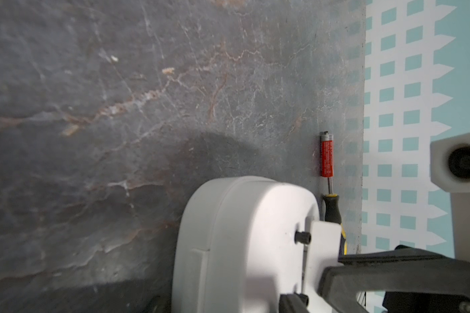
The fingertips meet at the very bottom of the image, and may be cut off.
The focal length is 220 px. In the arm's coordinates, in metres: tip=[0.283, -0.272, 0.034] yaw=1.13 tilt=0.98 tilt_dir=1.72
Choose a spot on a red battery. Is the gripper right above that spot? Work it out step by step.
Red battery: at (326, 137)
Where the gripper would land: (219, 309)
Error right in the picture ≈ 0.211 m
Error up in the picture ≈ 0.103 m
Picture right, in the arm's axes = (cos(yaw), sin(yaw)) = (cos(1.13), sin(1.13)) = (0.427, 0.904)
Picture up, in the arm's axes = (-sin(yaw), cos(yaw)) = (-0.904, 0.427)
Move = error right × picture right + error up × picture up = 0.211 × (0.427, 0.904) + 0.103 × (-0.904, 0.427) = (-0.003, 0.235) m
New position = tip + move = (0.283, -0.272) + (-0.003, 0.235) = (0.280, -0.037) m
Distance to move = √((-0.003)² + 0.235²) = 0.235 m
Lined up (within 0.02 m)? 0.235 ≥ 0.02, so no
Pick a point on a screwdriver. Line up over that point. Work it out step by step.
Screwdriver: at (330, 199)
Where the gripper would land: (219, 309)
Error right in the picture ≈ 0.229 m
Error up in the picture ≈ 0.033 m
Picture right, in the arm's axes = (cos(yaw), sin(yaw)) = (cos(1.13), sin(1.13)) = (0.427, 0.904)
Picture up, in the arm's axes = (-sin(yaw), cos(yaw)) = (-0.904, 0.427)
Move = error right × picture right + error up × picture up = 0.229 × (0.427, 0.904) + 0.033 × (-0.904, 0.427) = (0.068, 0.221) m
New position = tip + move = (0.283, -0.272) + (0.068, 0.221) = (0.351, -0.051) m
Distance to move = √(0.068² + 0.221²) = 0.231 m
Lined up before the move (within 0.02 m)? 0.231 ≥ 0.02, so no
